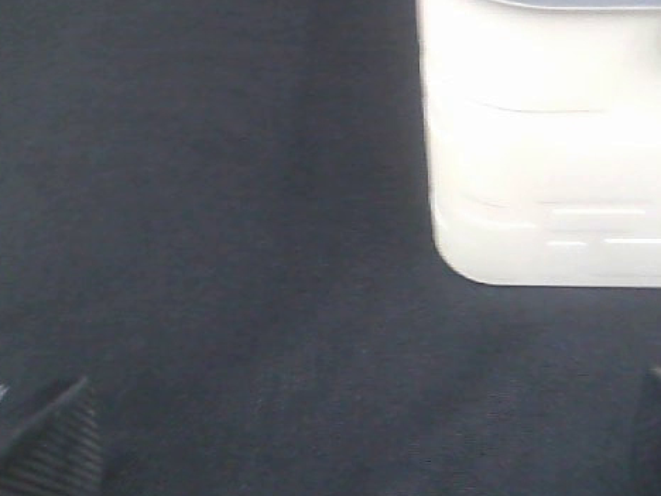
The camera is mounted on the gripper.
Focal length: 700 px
which of point (452,409) and point (352,182) does the camera see from farther away
Tell me briefly.
=> It would be point (352,182).
For point (259,103) and point (218,485), whose distance to the camera is larger? Tell me briefly.
=> Point (259,103) lies farther out.
Point (167,427) is how far from the camera? Tell me briefly.
=> Roughly 356 millimeters.
point (95,272) further from lens than point (235,92)
Return a boolean.
=> False
How far is point (235,92) from point (95,272)? Tell me briefly.
=> Estimated: 156 millimeters.
Work out how far point (167,427) is from point (352,182). Tell me briefly.
=> It comes to 177 millimeters.
